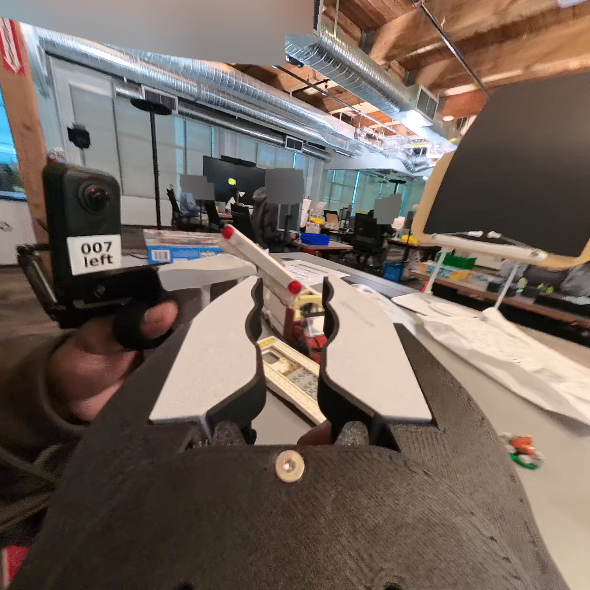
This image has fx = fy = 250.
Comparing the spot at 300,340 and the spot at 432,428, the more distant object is the spot at 300,340.
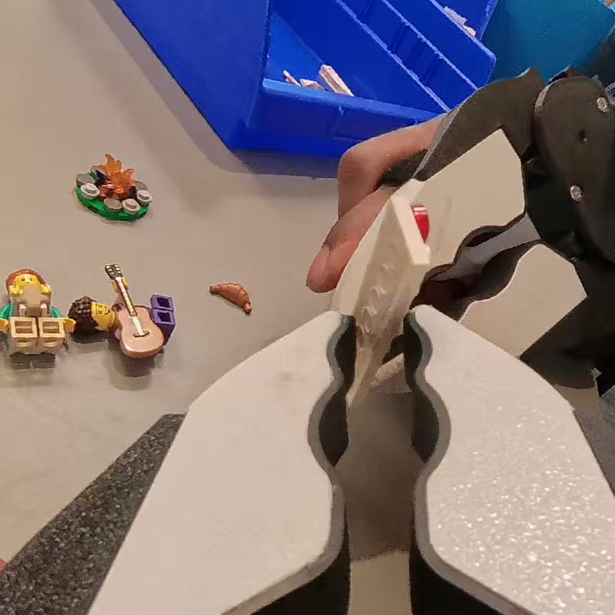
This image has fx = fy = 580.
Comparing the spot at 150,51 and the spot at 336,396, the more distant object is the spot at 150,51.
